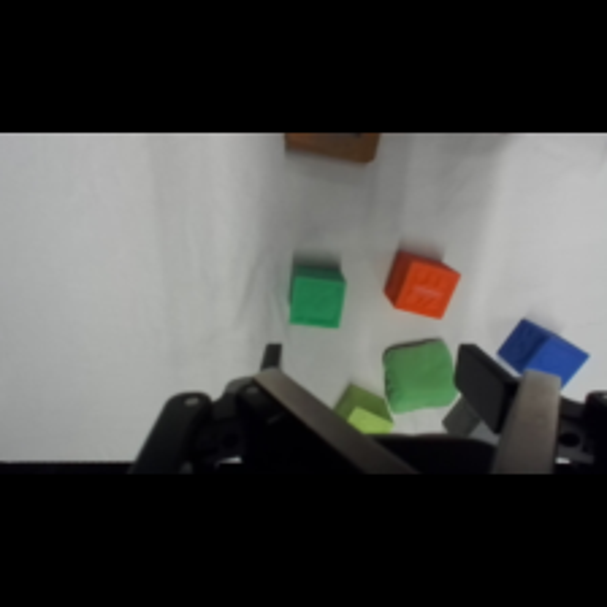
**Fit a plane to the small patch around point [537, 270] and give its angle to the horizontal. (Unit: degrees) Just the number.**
0

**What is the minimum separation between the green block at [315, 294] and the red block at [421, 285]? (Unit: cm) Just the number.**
5.2

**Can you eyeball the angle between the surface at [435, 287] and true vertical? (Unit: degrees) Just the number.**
89

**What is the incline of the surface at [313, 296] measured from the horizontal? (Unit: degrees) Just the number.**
1

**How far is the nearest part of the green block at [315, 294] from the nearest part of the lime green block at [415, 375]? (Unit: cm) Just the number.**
9.1

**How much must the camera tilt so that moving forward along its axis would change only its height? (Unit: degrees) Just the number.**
19

